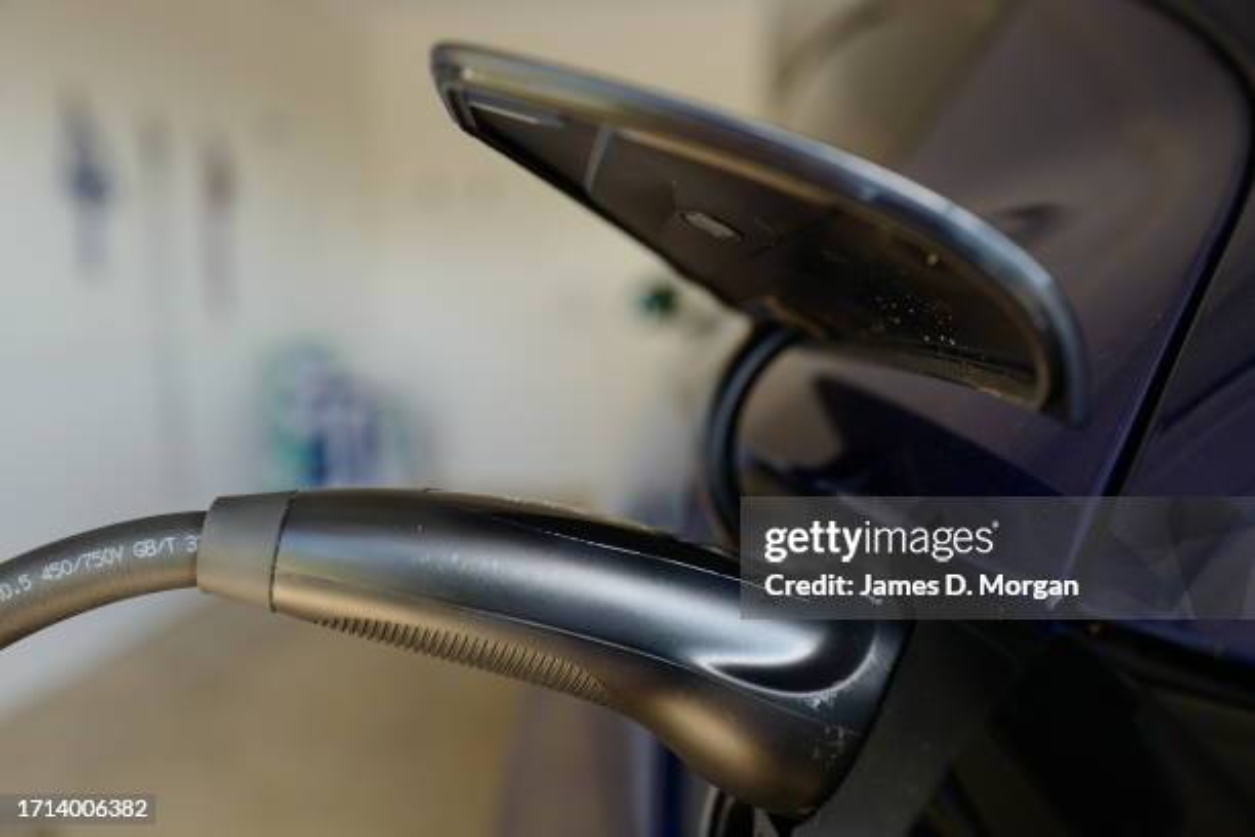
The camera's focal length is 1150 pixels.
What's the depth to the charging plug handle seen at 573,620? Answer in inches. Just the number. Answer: 10.1
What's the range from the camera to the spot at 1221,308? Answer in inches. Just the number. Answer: 11.4
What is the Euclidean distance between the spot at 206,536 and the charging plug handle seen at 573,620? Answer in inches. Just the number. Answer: 3.4
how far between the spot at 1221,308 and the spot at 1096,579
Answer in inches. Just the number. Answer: 3.2
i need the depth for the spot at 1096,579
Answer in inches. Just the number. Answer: 10.3
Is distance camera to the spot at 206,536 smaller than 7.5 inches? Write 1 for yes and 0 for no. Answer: 0
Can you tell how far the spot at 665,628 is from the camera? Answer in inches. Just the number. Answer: 10.2
